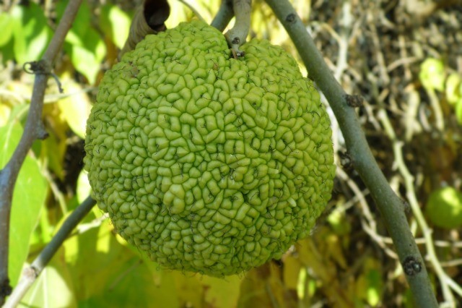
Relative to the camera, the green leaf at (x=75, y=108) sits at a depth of fifty-one centimetres.
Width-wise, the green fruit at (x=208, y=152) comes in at eleven centimetres.
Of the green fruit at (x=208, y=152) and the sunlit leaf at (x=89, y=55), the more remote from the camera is the sunlit leaf.
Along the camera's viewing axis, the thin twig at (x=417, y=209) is sixty centimetres out.
